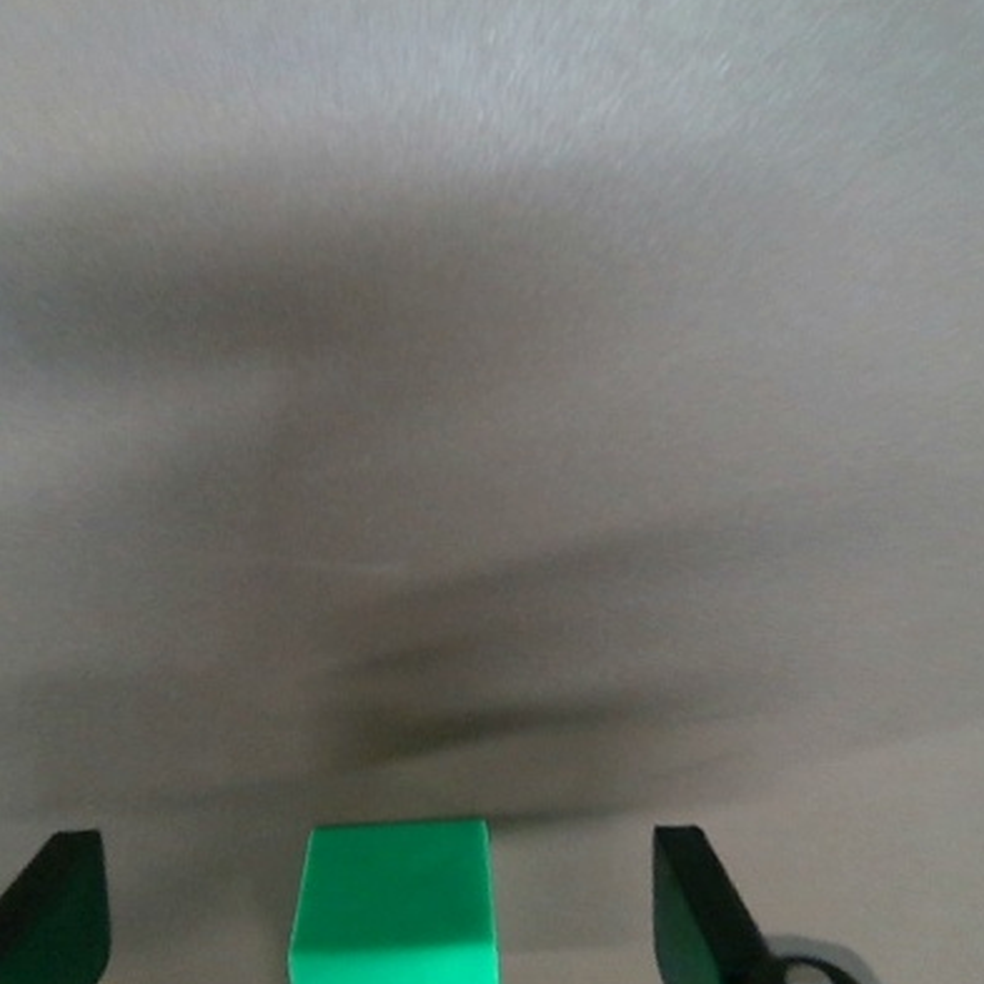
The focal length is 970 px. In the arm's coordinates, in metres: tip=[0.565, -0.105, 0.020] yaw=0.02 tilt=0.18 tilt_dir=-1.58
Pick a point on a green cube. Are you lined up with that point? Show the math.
Green cube: pixel (396, 947)
Spot straight below the gripper: (387, 762)
Error right in the image ≈ 0.003 m
Error up in the image ≈ -0.016 m
Image right, in the arm's axes = (cos(yaw), sin(yaw)) = (cos(0.02), sin(0.02)) = (1.000, 0.020)
Image up, in the arm's axes = (-sin(yaw), cos(yaw)) = (-0.020, 1.000)
Move = error right × image right + error up × image up = 0.003 × (1.000, 0.020) + (-0.016) × (-0.020, 1.000) = (0.003, -0.016) m
New position = tip + move = (0.565, -0.105) + (0.003, -0.016) = (0.568, -0.121) m
Distance to move = √(0.003² + (-0.016)²) = 0.016 m
Lined up (within 0.02 m)? 0.016 < 0.02, so yes
